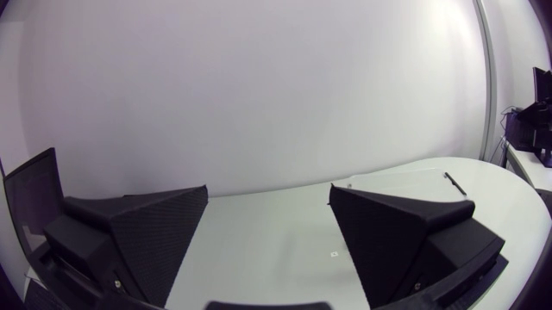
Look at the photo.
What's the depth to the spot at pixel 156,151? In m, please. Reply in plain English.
About 0.750 m from the camera.
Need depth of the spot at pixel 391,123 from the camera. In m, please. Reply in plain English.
0.720 m or so.
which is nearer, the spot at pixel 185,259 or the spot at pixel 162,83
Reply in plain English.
It looks like the spot at pixel 185,259 is nearer.
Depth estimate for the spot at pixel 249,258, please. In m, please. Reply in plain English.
Approximately 0.459 m.
